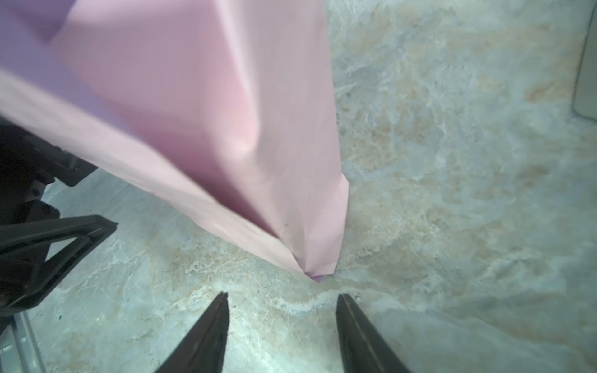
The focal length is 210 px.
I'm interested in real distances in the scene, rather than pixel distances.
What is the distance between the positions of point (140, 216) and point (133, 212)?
0.014 metres

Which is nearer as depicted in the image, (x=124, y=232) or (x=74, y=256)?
(x=74, y=256)

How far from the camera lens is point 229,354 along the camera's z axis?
0.534ft

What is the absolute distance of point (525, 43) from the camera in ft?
0.579

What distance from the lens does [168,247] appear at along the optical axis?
21.9 centimetres

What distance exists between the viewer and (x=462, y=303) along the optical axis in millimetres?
130

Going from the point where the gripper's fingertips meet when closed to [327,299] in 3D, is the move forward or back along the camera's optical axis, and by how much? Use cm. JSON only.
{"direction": "forward", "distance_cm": 5.9}

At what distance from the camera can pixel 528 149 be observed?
0.486 ft

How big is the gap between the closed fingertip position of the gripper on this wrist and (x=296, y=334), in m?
0.077

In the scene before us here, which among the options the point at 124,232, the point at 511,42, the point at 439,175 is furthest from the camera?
the point at 124,232

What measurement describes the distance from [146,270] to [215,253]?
3.26 inches

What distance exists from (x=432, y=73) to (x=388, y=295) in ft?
0.611

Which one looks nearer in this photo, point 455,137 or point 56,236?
point 56,236

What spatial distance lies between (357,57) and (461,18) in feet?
0.325

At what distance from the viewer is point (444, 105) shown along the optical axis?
0.585ft

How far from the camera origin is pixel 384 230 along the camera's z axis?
0.519ft

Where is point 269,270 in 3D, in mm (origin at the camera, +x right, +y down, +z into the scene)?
(-13, 66, 175)

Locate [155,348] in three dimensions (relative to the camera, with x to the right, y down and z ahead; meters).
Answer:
(-0.114, 0.133, 0.184)

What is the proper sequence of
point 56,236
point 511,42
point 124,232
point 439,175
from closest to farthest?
1. point 56,236
2. point 439,175
3. point 511,42
4. point 124,232

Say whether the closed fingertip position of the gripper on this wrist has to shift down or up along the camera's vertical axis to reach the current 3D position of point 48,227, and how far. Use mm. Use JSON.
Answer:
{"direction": "up", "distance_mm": 31}

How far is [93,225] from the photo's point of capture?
4.71 inches

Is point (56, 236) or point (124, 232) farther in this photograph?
point (124, 232)

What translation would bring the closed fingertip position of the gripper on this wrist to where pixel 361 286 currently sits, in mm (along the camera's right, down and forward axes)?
(54, 16, 55)

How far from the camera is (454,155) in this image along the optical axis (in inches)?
6.36

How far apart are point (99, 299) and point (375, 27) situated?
1.345 ft

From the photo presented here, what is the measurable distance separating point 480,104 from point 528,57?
5.5 cm

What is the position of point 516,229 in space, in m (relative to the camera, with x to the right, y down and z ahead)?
(0.150, 0.026, 0.135)
